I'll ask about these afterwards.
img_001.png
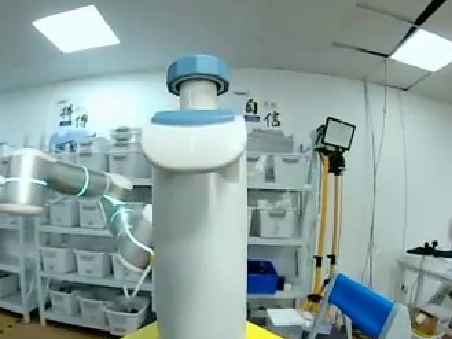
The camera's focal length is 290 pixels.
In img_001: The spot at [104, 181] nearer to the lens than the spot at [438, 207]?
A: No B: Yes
B
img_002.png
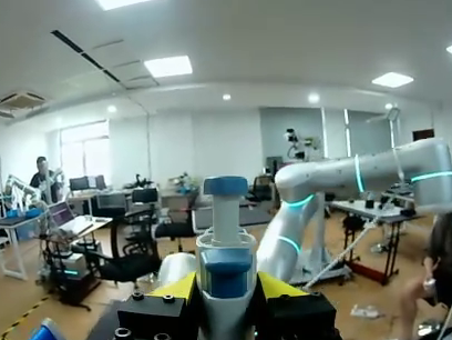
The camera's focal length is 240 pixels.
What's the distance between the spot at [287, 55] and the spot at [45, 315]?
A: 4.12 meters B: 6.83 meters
A
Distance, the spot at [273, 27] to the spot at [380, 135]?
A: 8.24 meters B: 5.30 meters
B
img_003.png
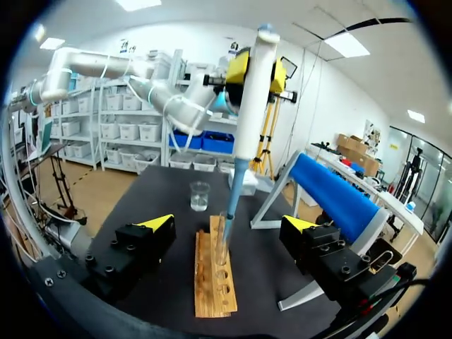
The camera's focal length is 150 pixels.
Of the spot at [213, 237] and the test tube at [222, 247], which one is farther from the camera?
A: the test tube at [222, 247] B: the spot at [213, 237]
B
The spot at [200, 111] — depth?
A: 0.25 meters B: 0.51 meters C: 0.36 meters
C
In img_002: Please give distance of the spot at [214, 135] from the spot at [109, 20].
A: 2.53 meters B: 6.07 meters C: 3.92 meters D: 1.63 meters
C
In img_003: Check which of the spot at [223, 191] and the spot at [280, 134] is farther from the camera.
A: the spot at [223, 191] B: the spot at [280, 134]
B
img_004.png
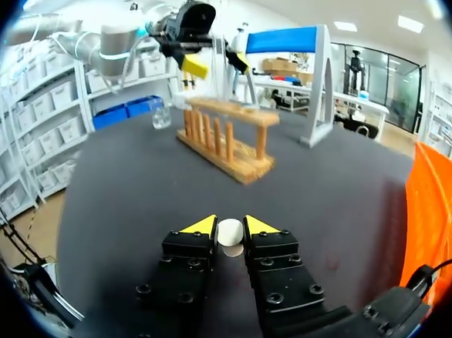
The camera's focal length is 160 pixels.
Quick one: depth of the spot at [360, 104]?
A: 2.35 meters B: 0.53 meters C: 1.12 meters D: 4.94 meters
C
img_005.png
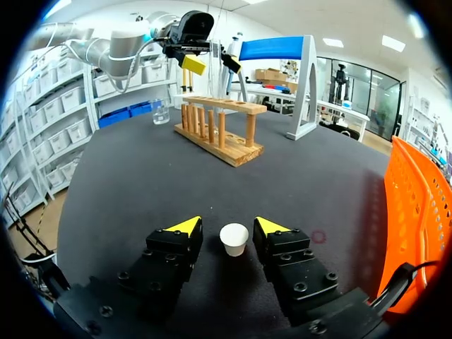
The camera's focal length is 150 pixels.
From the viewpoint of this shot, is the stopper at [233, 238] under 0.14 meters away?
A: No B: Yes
B
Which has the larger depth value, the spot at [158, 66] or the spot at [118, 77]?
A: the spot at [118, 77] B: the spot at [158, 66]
B
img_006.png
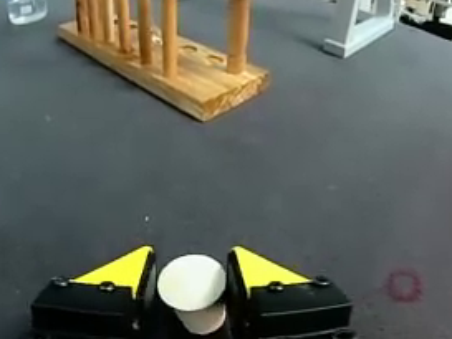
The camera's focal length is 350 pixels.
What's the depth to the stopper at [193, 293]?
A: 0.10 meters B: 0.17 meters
A
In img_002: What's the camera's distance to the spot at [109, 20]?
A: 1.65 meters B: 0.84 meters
A
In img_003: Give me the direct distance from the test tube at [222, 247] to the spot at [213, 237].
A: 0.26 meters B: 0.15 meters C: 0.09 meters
C
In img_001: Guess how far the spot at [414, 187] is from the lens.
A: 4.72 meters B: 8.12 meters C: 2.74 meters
C
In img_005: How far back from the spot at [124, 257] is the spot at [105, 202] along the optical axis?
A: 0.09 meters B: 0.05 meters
B
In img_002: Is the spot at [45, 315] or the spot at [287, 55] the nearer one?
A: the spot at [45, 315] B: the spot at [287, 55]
A
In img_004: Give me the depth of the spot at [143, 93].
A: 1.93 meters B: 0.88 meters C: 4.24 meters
A
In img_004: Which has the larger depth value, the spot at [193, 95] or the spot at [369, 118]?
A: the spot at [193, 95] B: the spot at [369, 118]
B
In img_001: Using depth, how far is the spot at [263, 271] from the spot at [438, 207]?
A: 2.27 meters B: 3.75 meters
A
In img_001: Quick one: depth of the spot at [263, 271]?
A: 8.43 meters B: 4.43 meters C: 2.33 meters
C
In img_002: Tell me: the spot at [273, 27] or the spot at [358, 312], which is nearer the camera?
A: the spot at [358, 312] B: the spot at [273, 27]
A
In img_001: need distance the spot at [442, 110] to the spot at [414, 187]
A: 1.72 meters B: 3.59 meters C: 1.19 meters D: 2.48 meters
C
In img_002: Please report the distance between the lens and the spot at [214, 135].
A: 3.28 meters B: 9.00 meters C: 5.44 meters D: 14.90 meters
C
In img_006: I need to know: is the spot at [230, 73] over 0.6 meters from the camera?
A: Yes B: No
B
